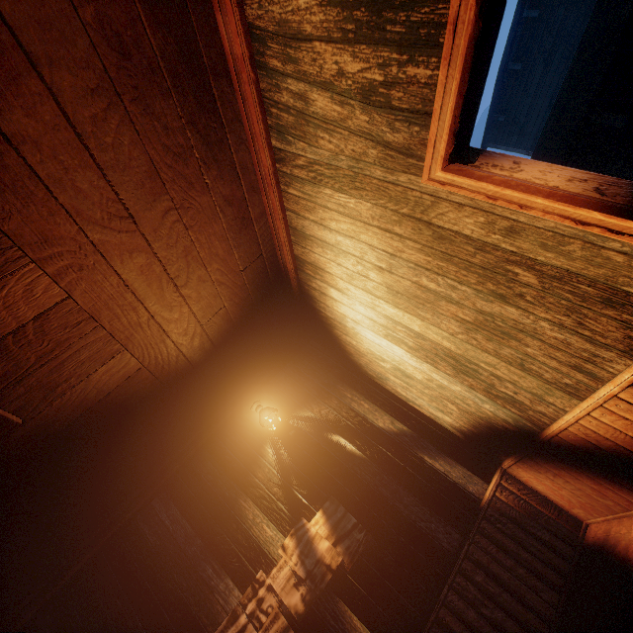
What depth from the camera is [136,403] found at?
3.14 m

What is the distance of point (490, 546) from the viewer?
3.14 metres

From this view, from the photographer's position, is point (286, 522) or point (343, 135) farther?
point (286, 522)

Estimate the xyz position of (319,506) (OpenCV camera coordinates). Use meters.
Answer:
(0.04, 2.13, 3.54)

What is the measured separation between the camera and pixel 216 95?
2.35m

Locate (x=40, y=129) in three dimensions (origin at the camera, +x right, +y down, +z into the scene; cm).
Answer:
(-151, -102, 173)

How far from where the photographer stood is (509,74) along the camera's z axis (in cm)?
1239

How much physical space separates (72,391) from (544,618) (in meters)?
4.50

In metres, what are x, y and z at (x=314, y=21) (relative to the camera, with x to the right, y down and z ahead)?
(-0.01, -1.68, 1.80)

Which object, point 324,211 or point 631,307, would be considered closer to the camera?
point 631,307

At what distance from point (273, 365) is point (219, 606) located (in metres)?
2.66

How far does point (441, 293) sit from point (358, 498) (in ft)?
8.25

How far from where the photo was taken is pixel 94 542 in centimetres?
350

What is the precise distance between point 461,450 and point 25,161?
180 inches

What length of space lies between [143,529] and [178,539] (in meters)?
0.44

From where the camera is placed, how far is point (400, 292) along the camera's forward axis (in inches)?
111

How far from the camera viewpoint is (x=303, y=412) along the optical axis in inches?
167

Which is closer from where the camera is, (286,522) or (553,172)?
(553,172)

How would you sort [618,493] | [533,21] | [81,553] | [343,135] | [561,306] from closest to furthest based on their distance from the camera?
[561,306]
[343,135]
[618,493]
[81,553]
[533,21]

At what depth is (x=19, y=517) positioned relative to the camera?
2.73 m

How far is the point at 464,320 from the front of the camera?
8.33 ft

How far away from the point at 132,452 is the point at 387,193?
3600mm

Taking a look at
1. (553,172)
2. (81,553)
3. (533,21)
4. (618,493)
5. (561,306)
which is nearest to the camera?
(553,172)
